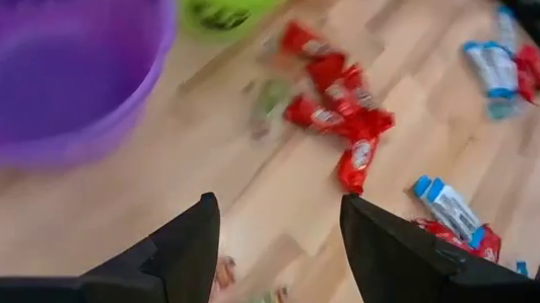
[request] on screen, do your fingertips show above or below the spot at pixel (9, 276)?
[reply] Above.
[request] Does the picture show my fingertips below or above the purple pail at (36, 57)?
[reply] Below.
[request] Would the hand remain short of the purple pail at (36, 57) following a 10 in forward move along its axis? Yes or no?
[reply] No.
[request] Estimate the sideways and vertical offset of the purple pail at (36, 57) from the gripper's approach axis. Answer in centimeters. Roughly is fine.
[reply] Left 20 cm, then up 4 cm.
